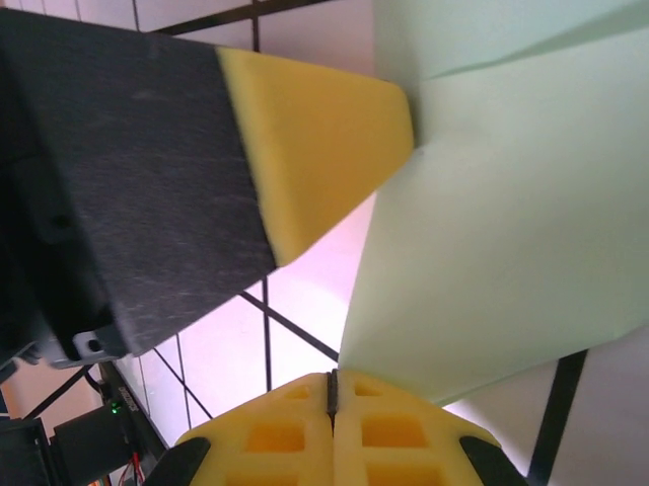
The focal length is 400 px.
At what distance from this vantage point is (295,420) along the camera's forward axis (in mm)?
70

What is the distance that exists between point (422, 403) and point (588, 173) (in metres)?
0.048

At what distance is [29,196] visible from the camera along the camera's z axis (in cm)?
6.9

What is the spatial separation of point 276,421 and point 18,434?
390 millimetres

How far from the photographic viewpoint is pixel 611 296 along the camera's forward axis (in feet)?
0.213

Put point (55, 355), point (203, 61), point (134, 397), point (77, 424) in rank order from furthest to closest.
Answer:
1. point (134, 397)
2. point (77, 424)
3. point (55, 355)
4. point (203, 61)

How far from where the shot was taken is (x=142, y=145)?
6.1 centimetres

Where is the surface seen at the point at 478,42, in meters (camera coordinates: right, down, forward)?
(0.028, -0.037, 0.072)

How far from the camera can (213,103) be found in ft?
0.195

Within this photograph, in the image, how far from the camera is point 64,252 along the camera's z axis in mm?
79

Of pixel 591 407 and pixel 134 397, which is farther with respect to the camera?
pixel 134 397

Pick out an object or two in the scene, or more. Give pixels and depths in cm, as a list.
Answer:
- paper (507, 224): 7.5 cm

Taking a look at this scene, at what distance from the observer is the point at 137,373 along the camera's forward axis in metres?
0.363

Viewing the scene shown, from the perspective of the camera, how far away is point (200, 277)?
0.224ft

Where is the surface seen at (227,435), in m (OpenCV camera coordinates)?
(-0.016, 0.030, 0.064)

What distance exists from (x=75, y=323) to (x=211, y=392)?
15.4cm

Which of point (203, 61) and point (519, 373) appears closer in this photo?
point (203, 61)
